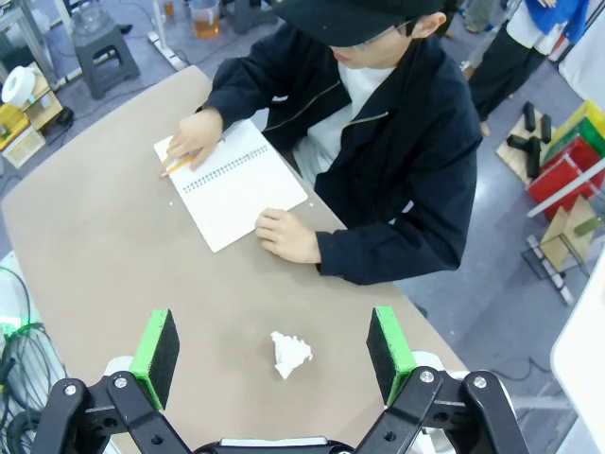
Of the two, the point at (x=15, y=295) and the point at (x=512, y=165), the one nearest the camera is the point at (x=15, y=295).
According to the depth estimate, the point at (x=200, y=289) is 23.0 inches from the camera.
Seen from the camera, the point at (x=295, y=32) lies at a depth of 25.5 inches.
